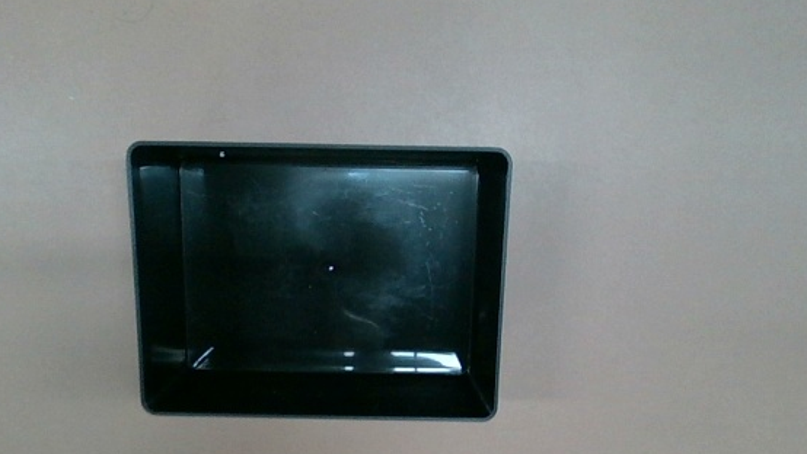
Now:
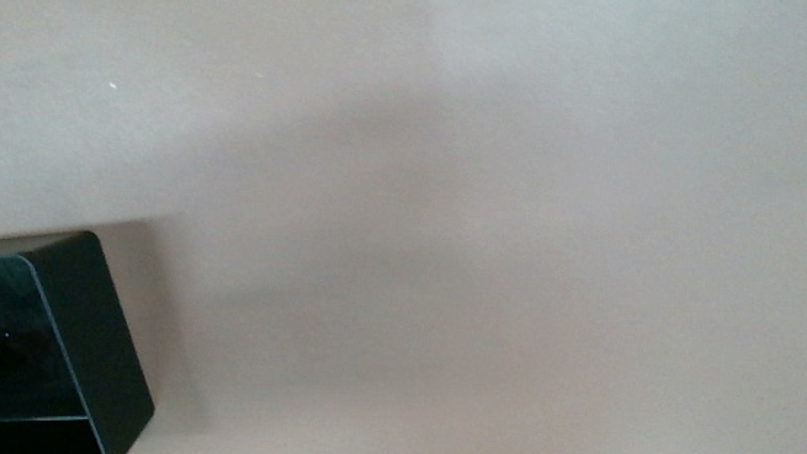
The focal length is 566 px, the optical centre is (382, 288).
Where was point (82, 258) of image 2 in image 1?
out of view
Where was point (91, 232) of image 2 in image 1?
out of view
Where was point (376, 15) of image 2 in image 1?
[177, 68]
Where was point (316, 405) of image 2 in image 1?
[67, 410]
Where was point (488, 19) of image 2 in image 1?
[266, 91]
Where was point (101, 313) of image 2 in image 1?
out of view
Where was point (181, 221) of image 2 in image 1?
out of view
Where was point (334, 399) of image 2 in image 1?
[85, 406]
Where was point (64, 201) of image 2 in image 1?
out of view
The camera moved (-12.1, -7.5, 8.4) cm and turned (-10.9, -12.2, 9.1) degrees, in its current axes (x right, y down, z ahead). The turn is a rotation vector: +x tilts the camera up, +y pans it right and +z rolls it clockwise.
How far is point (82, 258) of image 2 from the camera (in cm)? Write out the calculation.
Match in image 1: out of view, so can't triangulate
Depth by eye: about 53.7 cm
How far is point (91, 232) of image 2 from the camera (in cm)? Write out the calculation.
Match in image 1: out of view, so can't triangulate
Depth by eye: about 56.8 cm
